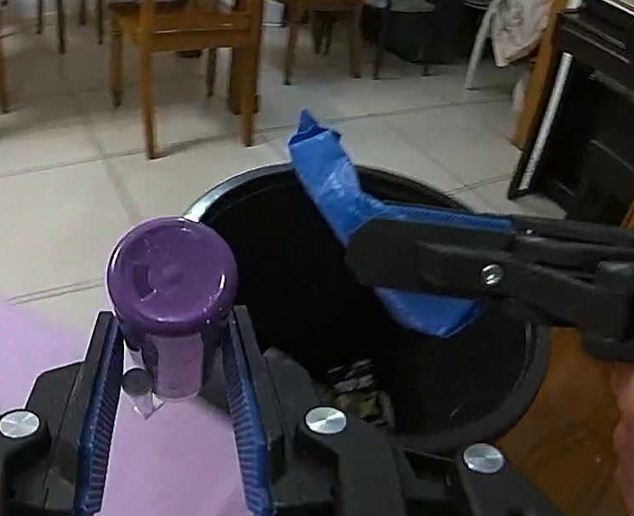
**Say the depth of point (x=216, y=156).**
195 centimetres

**Distance of the small purple bottle from camera < 20 centimetres? Return a boolean.**
true

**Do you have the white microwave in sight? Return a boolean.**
false

**How far away from the viewer does point (x=203, y=110) sit?**
223 centimetres

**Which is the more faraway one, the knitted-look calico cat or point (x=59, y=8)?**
can't see any knitted-look calico cat

